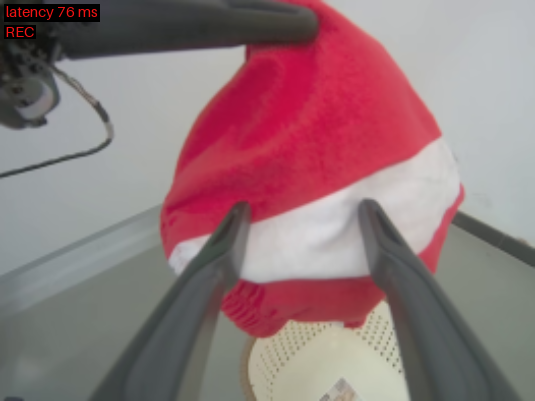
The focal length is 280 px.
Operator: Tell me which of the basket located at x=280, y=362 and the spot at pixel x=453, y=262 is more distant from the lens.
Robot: spot at pixel x=453, y=262
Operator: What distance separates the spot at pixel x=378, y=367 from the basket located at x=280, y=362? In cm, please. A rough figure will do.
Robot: 18
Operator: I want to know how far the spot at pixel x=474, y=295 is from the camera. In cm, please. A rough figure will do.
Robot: 59
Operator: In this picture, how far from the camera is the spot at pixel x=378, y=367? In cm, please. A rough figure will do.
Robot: 45
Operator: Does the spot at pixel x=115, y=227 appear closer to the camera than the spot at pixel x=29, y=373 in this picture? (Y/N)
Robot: N.
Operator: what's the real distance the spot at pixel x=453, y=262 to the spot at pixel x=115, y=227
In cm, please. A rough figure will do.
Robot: 83
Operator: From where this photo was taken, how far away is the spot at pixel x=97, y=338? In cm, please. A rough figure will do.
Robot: 53
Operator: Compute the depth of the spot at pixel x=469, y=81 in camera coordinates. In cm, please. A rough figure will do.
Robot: 51
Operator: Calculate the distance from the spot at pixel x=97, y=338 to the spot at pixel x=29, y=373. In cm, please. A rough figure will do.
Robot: 11
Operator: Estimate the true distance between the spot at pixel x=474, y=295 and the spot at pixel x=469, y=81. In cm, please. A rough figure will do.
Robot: 46
